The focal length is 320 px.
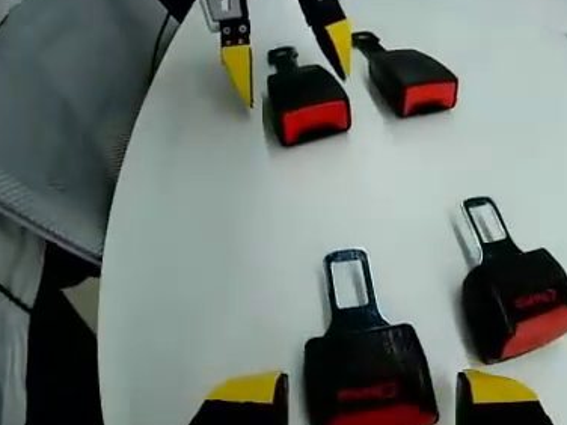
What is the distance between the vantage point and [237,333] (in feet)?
0.503

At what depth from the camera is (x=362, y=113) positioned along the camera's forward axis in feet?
0.773

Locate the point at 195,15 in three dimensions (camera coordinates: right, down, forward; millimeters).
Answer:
(-175, -346, 477)

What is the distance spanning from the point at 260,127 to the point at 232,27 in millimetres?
82

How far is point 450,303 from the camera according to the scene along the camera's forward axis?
141mm

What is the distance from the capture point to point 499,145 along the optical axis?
19.8 cm

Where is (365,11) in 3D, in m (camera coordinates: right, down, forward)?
(0.094, -0.277, 0.363)

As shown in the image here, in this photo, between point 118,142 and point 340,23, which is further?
point 118,142

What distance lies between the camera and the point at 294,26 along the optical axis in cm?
36.3

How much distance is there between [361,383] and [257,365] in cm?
5.9

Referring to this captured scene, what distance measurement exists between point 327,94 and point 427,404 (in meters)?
0.189

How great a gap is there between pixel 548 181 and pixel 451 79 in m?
0.106

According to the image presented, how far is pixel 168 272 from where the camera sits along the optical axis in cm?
18.2

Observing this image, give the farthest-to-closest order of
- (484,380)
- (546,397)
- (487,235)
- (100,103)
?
(100,103) > (487,235) > (546,397) > (484,380)

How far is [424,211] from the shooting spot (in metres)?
0.176

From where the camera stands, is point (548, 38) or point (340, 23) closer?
point (340, 23)

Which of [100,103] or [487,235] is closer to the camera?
[487,235]

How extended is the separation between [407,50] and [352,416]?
0.269 metres

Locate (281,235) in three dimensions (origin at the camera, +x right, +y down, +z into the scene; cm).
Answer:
(-0.1, 1.3, 18.3)

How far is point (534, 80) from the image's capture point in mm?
243

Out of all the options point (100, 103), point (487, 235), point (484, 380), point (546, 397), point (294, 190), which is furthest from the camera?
point (100, 103)

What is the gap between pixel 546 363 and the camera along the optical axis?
0.353 feet

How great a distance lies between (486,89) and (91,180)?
36.3 cm
